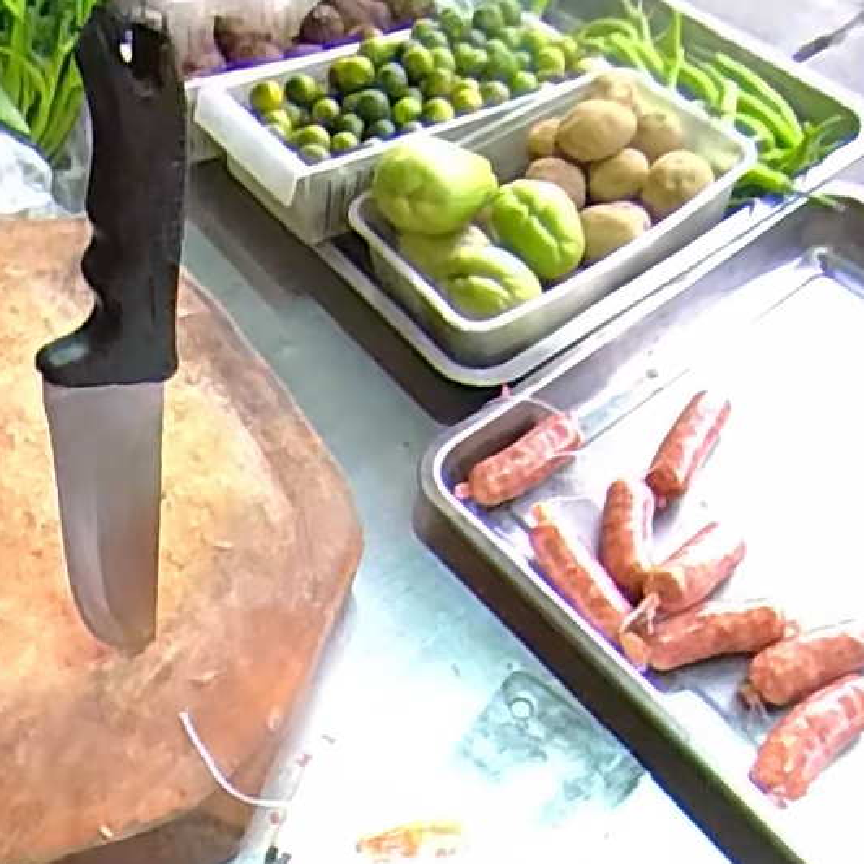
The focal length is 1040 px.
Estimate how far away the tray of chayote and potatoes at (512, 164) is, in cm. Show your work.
Edges: (398, 305), (728, 125)
True size ≈ 25.8 cm
Apparent size = √((728 - 398)² + (305 - 125)²) = 376 px
Distance from the camera = focal length · true size / apparent size = 1040 · 25.8 / 376 = 71.4 cm
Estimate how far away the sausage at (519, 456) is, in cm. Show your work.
Edges: (459, 499), (575, 420)
True size ≈ 8.9 cm
Apparent size = √((575 - 459)² + (499 - 420)²) = 140 px
Distance from the camera = focal length · true size / apparent size = 1040 · 8.9 / 140 = 66.1 cm
